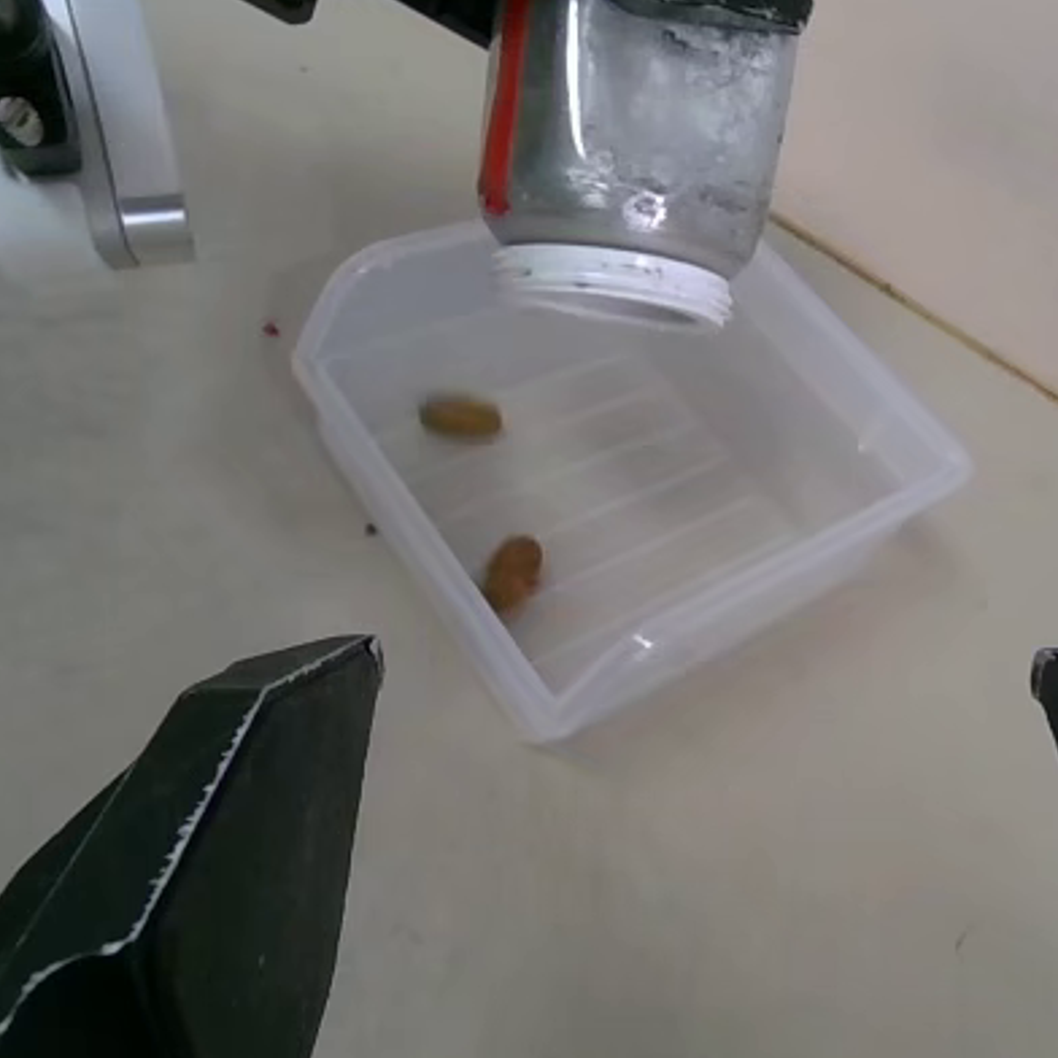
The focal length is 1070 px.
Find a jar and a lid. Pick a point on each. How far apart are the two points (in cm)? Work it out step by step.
Jar: pixel (632, 128), depth: about 15.4 cm
Lid: pixel (608, 284), depth: about 15.8 cm
Difference across the image: about 2.2 cm
Depth difference = 15.8 - 15.4 = 0.4 cm
Total distance = sqrt(difference across the image^2 + depth difference^2) = sqrt(2.2^2 + 0.4^2) = 2.2 cm
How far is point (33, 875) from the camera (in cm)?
6.2
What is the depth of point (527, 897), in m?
0.198
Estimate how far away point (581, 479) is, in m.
0.255
